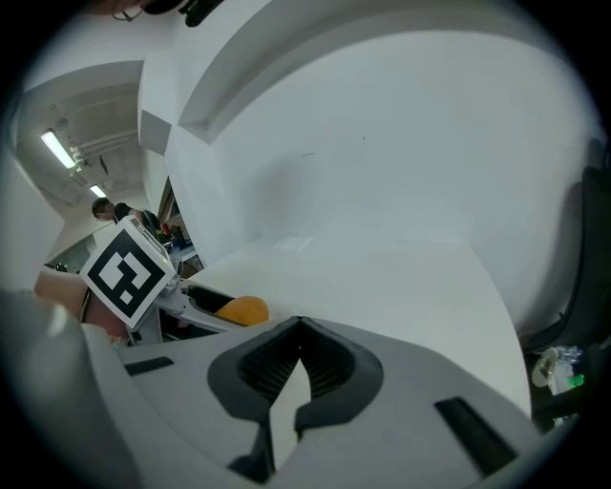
- How much farther than the spot at column 200, row 324 is the spot at column 413, row 239 from the camera, in centimeters? Roughly is fine. Number only.
= 22
- Distance of the food at column 243, row 308 from camera < 10 centimeters? True or false?
= False.
- Find the distance between the spot at column 371, row 186 and the food at column 243, row 308. Use centimeters. Roughly is fine. Number only.
= 40
- Depth to the spot at column 371, row 186, please. Use centimeters. Roughly is fine. Number only.
= 35
